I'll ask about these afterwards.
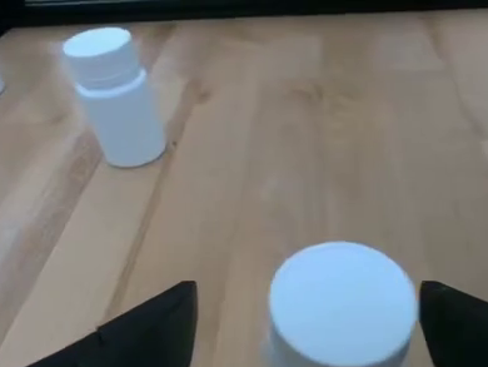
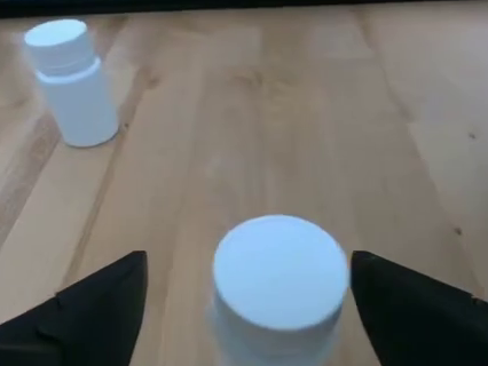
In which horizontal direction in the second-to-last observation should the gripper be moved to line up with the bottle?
left
